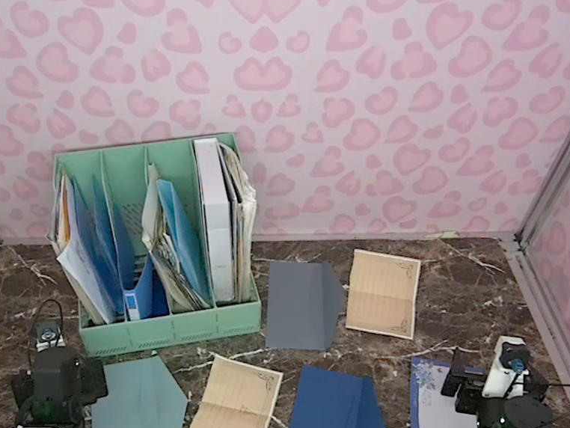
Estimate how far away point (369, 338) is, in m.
1.073
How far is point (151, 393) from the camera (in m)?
0.992
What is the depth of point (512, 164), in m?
1.136
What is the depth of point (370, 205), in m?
1.215
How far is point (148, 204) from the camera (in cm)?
94.6
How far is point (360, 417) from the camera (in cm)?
96.6
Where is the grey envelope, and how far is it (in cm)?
(306, 301), 113.6 cm
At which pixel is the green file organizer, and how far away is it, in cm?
(154, 242), 91.6 cm
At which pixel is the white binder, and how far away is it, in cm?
(218, 213), 95.3 cm
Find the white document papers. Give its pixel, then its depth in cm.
(77, 243), 90.6 cm
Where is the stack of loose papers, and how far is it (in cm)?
(244, 203), 92.7 cm
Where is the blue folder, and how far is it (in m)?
(173, 208), 0.927 m
